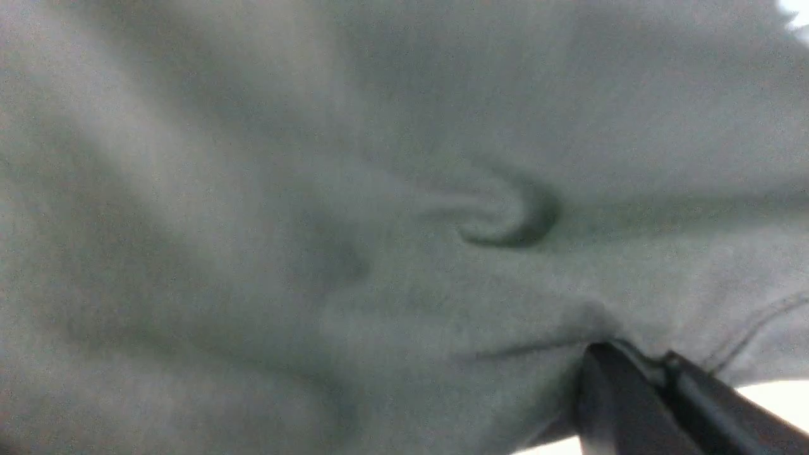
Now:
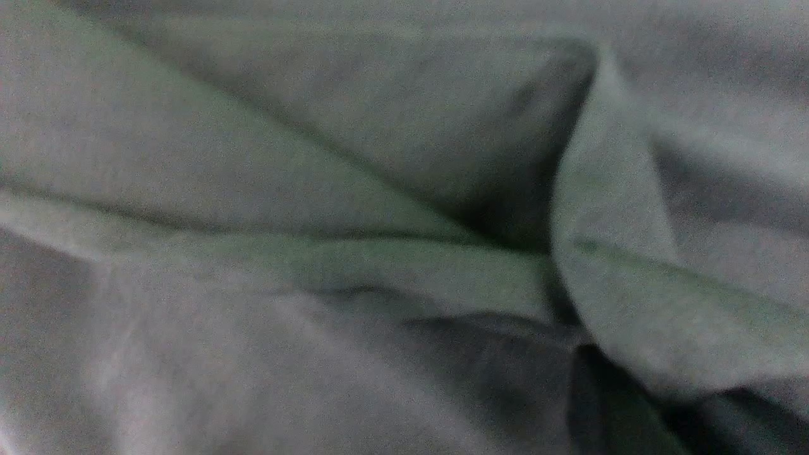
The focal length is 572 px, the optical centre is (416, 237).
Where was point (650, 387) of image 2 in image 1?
on the gripper
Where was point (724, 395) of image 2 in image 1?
on the gripper
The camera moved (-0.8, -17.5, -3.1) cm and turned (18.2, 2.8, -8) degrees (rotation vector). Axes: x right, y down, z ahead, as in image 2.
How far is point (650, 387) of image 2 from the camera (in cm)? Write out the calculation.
Same point in image 1: it moves with the camera, so can't triangulate
Depth by eye ≈ 9.7 cm
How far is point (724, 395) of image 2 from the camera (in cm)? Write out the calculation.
Same point in image 1: it moves with the camera, so can't triangulate
Depth by eye ≈ 9.0 cm
